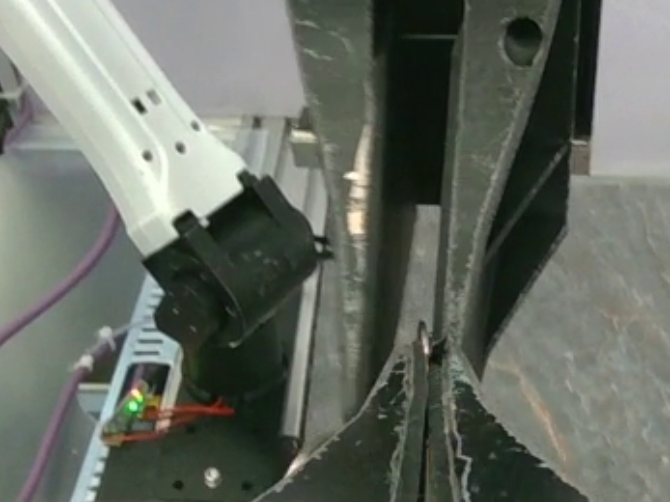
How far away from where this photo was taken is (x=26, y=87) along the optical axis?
779 millimetres

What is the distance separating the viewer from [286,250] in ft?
1.567

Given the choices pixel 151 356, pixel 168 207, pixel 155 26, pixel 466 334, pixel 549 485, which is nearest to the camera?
pixel 549 485

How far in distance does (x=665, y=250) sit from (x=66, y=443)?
462mm

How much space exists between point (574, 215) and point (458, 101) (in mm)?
553

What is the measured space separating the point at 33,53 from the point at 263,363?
0.223 meters

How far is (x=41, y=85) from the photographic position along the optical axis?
1.484 ft

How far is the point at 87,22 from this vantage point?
45.0cm

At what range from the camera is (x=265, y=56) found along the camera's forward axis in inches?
30.20

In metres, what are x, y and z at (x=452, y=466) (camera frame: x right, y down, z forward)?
(0.013, 0.023, 0.089)

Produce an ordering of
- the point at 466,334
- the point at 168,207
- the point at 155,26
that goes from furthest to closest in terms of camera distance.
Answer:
the point at 155,26
the point at 168,207
the point at 466,334

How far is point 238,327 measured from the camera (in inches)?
18.37

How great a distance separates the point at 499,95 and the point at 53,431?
1.498ft

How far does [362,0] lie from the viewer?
0.534ft

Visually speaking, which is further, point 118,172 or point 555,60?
point 118,172

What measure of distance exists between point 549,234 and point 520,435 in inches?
13.88

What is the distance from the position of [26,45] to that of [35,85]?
0.022 meters

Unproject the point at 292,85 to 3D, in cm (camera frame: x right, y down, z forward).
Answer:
(-3.6, -15.2, 78.4)

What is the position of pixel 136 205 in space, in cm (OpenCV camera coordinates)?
(-10.3, -2.4, 45.9)

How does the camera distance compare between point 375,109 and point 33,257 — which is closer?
point 375,109

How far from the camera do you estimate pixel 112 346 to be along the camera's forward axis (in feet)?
1.958

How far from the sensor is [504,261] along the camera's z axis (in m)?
0.195
